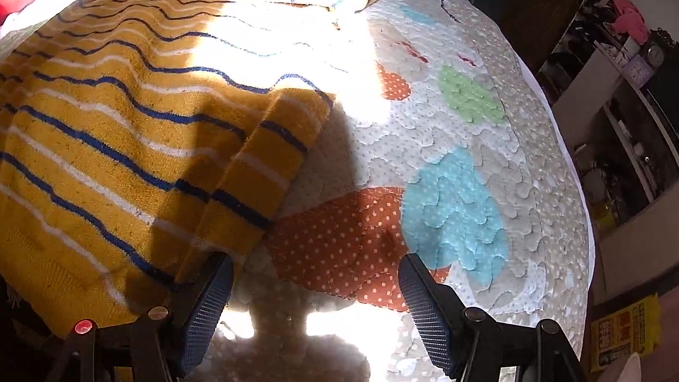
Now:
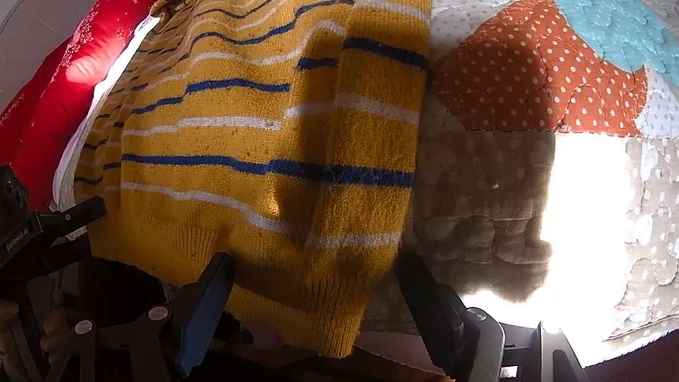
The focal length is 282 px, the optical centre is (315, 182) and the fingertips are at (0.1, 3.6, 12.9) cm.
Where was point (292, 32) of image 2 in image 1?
[184, 128]
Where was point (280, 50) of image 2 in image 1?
[167, 140]
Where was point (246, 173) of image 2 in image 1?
[110, 242]
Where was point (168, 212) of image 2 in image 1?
[34, 235]
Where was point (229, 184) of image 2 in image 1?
[92, 241]
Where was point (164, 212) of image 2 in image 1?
[30, 232]
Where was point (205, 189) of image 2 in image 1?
[71, 235]
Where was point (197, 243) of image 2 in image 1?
[55, 277]
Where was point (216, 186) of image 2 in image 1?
[82, 238]
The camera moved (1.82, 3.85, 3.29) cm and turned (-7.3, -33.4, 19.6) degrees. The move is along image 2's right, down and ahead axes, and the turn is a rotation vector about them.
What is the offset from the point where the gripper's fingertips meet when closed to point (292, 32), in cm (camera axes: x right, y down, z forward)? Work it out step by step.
Match in image 1: (184, 128)
Lens distortion: too large to triangulate
Estimated depth ~ 13.0 cm
Right of the camera ~ -1.2 cm
Down from the camera ~ -7.7 cm
From the fingertips = (right, down, depth) - fingertips = (-1.2, -7.7, 13.0) - (0.1, 3.6, 12.9) = (-1.3, -11.3, 0.1) cm
Between the fingers? no
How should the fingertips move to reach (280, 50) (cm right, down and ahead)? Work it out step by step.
Match in image 1: (167, 140)
Lens distortion: too large to triangulate
Estimated depth ~ 13.3 cm
Right of the camera ~ -1.8 cm
Down from the camera ~ -6.8 cm
From the fingertips = (right, down, depth) - fingertips = (-1.8, -6.8, 13.3) - (0.1, 3.6, 12.9) = (-1.9, -10.4, 0.4) cm
Between the fingers? no
